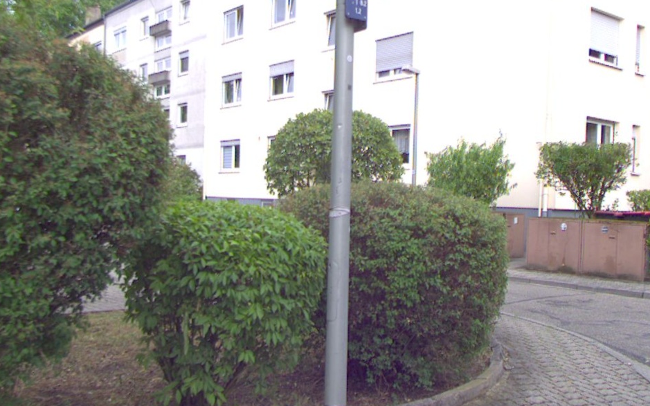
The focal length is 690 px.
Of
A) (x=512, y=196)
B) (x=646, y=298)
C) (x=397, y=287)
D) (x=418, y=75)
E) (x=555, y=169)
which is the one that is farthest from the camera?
(x=512, y=196)

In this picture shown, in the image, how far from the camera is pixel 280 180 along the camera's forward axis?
29.1ft

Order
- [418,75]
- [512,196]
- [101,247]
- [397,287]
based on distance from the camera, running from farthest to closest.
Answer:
[512,196], [418,75], [397,287], [101,247]

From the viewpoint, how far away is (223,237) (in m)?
3.71

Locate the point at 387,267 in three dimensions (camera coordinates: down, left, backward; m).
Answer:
(0.40, -0.41, -4.47)

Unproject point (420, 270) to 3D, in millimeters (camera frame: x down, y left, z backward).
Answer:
(414, -608, -4384)

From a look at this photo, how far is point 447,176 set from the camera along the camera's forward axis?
1675cm

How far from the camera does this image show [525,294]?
10764 millimetres

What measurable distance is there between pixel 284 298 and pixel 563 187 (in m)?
14.8

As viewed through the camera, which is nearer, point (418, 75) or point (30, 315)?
point (30, 315)

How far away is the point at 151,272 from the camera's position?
3905mm

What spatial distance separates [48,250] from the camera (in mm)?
2767

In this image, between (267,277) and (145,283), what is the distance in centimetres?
70

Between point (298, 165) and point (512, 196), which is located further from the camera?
point (512, 196)

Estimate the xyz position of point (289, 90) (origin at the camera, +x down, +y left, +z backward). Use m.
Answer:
(-4.54, 1.52, -29.04)

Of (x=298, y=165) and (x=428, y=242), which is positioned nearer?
(x=428, y=242)

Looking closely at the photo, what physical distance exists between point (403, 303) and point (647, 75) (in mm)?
18341

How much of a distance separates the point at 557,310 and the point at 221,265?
6926mm

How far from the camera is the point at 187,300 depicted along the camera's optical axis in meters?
3.81

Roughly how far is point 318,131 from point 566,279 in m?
6.67

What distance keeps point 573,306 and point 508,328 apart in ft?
9.59

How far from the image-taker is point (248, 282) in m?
3.78

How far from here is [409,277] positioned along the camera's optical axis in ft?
14.3
